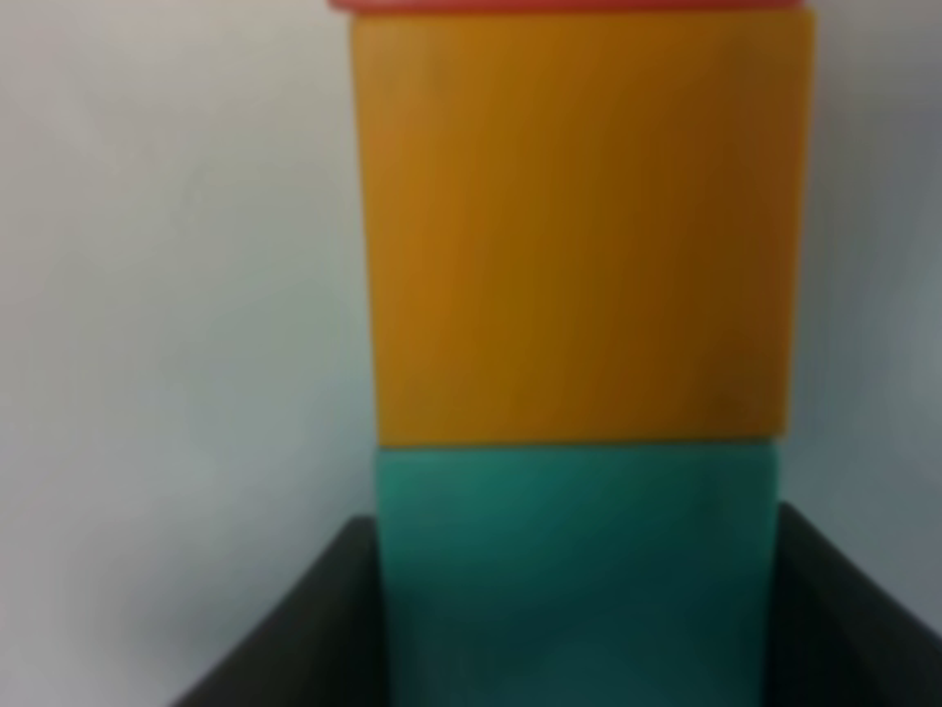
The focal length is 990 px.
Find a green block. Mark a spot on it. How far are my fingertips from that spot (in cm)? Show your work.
Where the fingertips would meet: pixel (547, 563), depth ≈ 12.0 cm
Green block: pixel (571, 562), depth ≈ 11.6 cm
Ahead = object depth − fingertip depth = 11.6 − 12.0 = -0.4 cm
Right of the fingertips ≈ 0.3 cm
Down from the fingertips ≈ -0.1 cm
Straight-line distance = √(ahead² + right² + down²) = √((-0.4)² + 0.3² + (-0.1)²) = 0.5 cm
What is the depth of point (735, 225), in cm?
10.5
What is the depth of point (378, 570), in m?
0.118
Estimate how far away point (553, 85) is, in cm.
10.1
